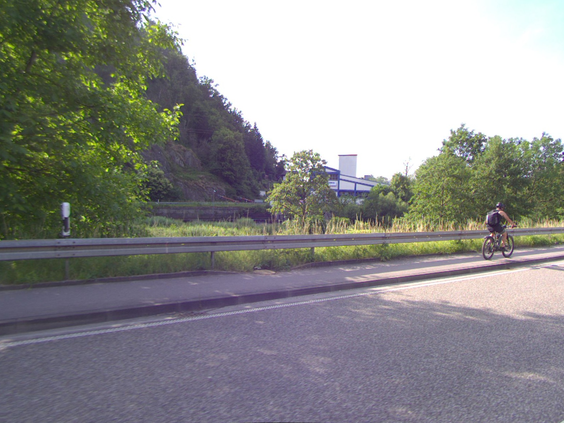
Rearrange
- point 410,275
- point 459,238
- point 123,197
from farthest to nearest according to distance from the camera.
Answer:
point 459,238 > point 123,197 > point 410,275

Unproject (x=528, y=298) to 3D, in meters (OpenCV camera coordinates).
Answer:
(4.51, 1.53, 6.29)

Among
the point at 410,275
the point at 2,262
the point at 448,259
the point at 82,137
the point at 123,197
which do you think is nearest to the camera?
the point at 2,262

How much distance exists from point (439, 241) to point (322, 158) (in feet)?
65.1

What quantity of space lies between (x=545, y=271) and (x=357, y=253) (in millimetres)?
5023

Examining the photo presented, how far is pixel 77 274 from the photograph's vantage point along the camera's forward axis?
20.0 ft

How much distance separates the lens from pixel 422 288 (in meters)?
7.11

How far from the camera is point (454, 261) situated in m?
9.99

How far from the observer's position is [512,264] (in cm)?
1054

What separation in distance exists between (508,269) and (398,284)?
14.6 ft

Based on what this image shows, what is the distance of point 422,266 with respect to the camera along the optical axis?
8907 mm

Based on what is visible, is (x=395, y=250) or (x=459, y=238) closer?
(x=395, y=250)

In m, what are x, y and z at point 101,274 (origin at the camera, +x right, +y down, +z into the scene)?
(-3.27, 1.09, 6.31)

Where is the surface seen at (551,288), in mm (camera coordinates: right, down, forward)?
(5628, 1540, 7175)

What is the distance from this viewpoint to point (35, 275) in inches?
231

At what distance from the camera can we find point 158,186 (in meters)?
78.5

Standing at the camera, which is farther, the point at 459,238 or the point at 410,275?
the point at 459,238

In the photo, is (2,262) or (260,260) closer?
(2,262)

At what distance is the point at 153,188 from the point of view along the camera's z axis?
77638 mm

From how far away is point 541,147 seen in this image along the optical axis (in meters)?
41.7

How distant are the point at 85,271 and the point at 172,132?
6052 millimetres

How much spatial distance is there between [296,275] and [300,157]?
77.2ft

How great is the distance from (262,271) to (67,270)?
12.2 ft
